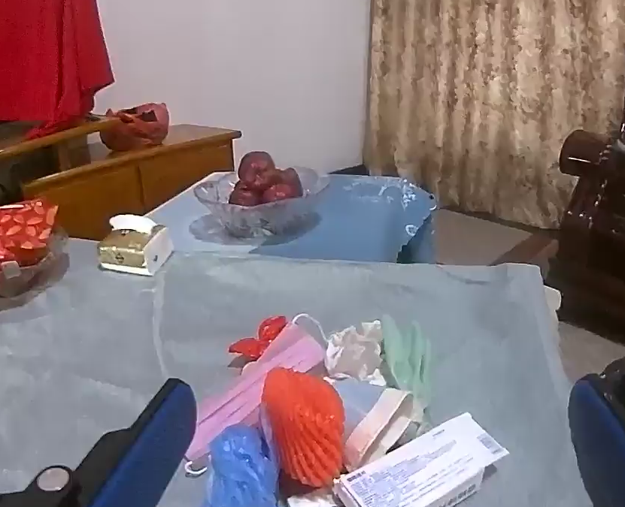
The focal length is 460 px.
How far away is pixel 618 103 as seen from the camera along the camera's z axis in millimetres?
1629

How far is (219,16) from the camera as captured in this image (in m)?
1.867

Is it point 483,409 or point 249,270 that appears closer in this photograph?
point 483,409

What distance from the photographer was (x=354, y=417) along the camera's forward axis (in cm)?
35.1

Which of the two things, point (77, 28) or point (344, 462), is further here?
point (77, 28)

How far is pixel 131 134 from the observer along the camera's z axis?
4.789 feet

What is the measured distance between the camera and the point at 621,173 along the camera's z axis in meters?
1.503

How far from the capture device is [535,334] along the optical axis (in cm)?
47.3

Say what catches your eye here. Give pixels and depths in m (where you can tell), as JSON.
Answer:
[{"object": "white printed box", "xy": [421, 476], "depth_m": 0.311}, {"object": "orange foam net sleeve", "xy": [304, 431]}, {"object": "crumpled blue plastic bag", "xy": [241, 495], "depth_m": 0.293}, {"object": "red packet", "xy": [7, 247], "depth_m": 0.666}, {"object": "grey-clothed worktop", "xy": [7, 375], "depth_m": 0.493}, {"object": "tissue box", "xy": [135, 247], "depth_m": 0.734}]

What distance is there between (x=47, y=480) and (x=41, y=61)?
146.6cm

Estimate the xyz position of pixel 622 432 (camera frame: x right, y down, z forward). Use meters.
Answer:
(0.061, 0.037, 0.073)

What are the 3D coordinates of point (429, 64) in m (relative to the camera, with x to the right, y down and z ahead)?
(0.614, -1.037, 2.319)

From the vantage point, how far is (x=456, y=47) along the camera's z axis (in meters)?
2.164

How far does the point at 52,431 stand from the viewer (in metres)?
0.411

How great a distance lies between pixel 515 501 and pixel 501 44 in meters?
2.232

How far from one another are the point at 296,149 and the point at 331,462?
2235 mm

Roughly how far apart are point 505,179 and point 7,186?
2.267 m

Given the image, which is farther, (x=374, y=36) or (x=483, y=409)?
(x=374, y=36)
